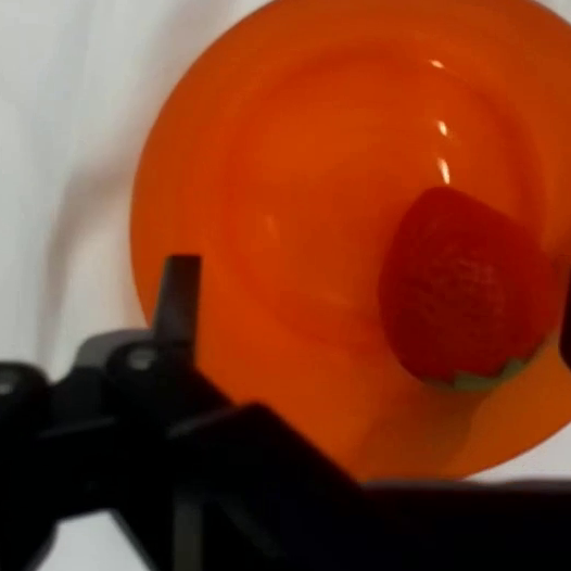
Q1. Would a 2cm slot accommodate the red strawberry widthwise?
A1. no

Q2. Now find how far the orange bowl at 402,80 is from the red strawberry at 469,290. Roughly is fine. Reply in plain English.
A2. Measured point to point, the red strawberry at 469,290 and the orange bowl at 402,80 are 5cm apart.

